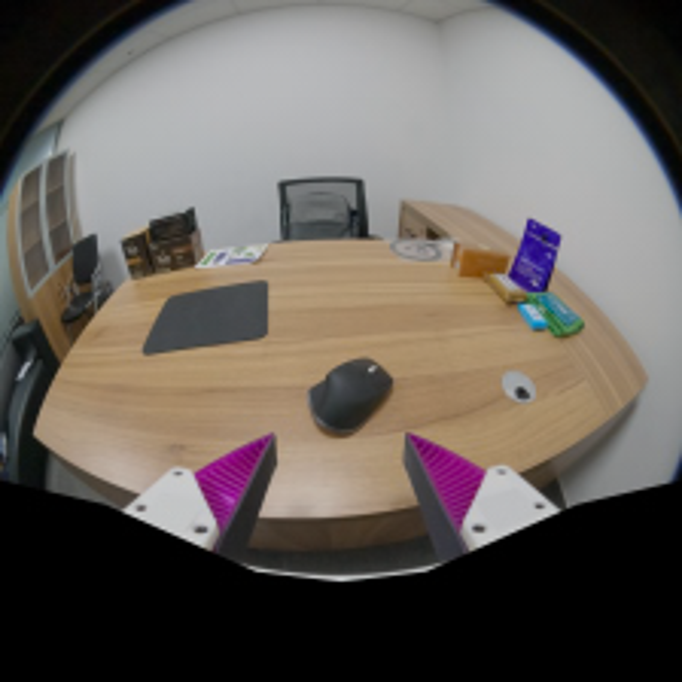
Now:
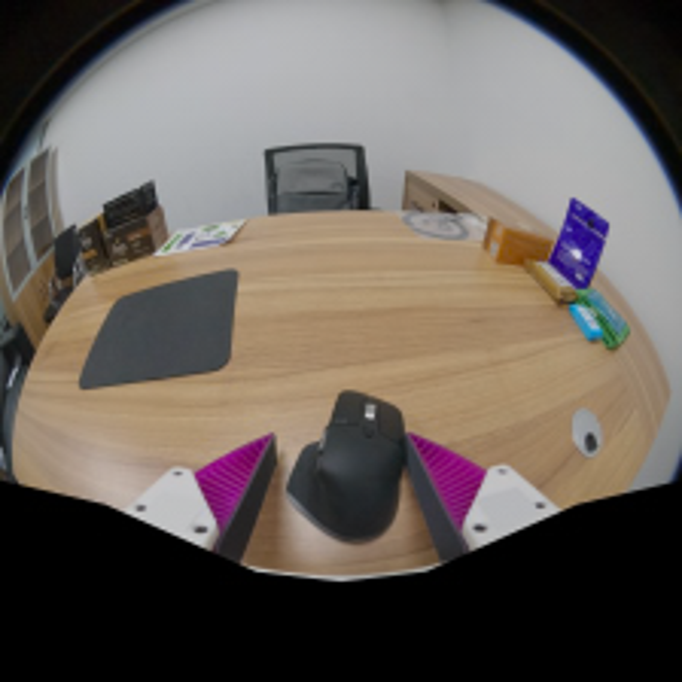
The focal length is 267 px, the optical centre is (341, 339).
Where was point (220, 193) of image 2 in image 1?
[235, 217]
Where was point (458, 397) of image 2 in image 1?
[409, 354]
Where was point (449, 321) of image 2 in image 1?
[410, 314]
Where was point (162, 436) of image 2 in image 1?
[221, 374]
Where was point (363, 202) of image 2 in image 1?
[363, 230]
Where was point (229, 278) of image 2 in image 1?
[262, 285]
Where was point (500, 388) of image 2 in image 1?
[441, 352]
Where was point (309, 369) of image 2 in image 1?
[317, 338]
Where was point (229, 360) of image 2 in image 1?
[267, 333]
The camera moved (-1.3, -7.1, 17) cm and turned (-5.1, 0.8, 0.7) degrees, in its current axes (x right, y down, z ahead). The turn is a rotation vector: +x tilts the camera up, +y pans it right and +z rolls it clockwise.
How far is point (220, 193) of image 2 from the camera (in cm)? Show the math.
Same point in image 1: (235, 217)
Lens distortion: too large to triangulate
Estimated depth ≈ 144.9 cm
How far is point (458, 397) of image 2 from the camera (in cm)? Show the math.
Same point in image 1: (409, 354)
Lens distortion: too large to triangulate
Estimated depth ≈ 23.9 cm
